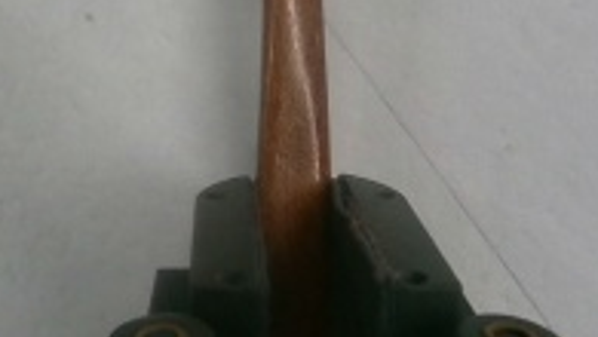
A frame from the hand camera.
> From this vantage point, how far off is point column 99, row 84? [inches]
5.0 in.
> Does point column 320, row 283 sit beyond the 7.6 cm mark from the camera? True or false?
True
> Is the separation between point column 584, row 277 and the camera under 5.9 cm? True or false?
False
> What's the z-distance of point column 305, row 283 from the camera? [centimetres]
Roughly 9.8 cm from the viewpoint.
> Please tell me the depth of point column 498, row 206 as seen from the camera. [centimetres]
It's roughly 13.3 cm from the lens.
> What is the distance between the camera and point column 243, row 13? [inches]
Looks like 5.1 in.
